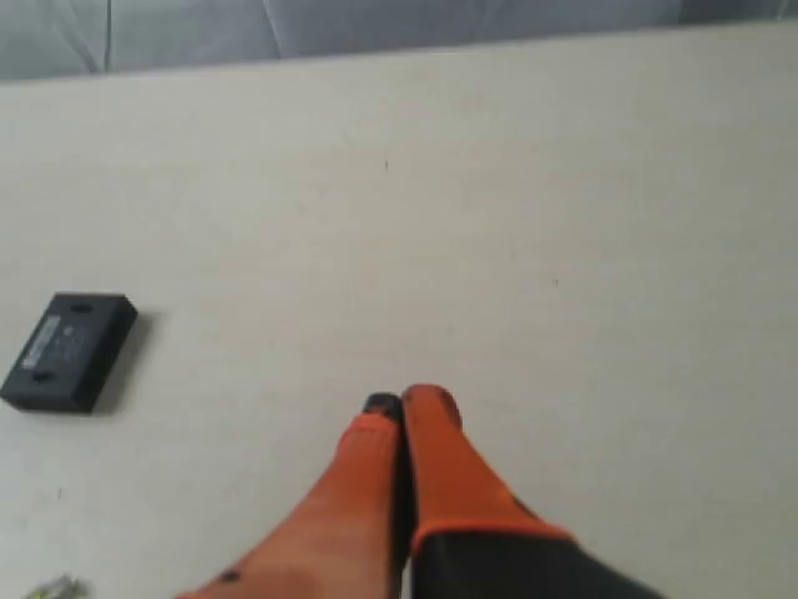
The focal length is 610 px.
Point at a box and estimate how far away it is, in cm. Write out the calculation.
Pixel: (67, 350)
Edges: (40, 411), (98, 295)
Size in the image = √((98 - 40)² + (411 - 295)²) = 130 px
Physical size ≈ 8.3 cm
Distance from the camera = focal length × physical size / size in the image = 610 × 8.3 / 130 = 38.9 cm
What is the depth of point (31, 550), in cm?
34.7
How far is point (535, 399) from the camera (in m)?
0.362
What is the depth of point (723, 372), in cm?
35.7
